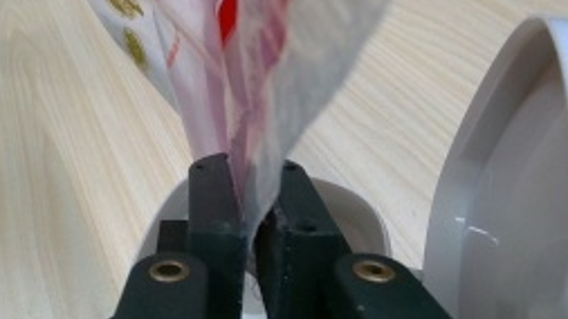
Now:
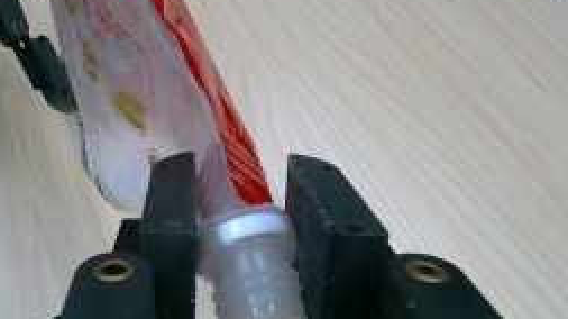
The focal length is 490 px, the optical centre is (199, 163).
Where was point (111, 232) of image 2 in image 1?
[116, 140]
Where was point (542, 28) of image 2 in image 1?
out of view
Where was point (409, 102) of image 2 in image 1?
[403, 1]
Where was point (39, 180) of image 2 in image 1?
[47, 111]
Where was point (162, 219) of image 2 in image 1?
on the gripper
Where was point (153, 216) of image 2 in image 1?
on the gripper
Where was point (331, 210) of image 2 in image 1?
on the gripper
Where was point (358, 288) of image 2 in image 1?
on the gripper
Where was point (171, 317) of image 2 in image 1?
on the gripper
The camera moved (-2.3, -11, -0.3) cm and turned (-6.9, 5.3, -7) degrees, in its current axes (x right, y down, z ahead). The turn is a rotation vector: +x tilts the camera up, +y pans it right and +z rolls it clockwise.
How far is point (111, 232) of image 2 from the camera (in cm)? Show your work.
In image 1: (116, 140)
Lens distortion: small
Without the rotation = (116, 140) rotated by (6.9, -5.3, 7) degrees = (74, 66)
Parallax in y = 66 - 232 = -166 px
Pixels from centre = 66 - 163 = -97 px
Depth = (focal length * move down - pixels from centre * move ahead) / parallax = (490 * (-11) - (-97) * (-0.3)) / (-166) = (-5390 - 29.1) / (-166) = -5419.1 / (-166) = 32.6 cm
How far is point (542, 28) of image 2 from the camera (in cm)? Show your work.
In image 1: out of view, so can't triangulate
Depth ~ 44.7 cm
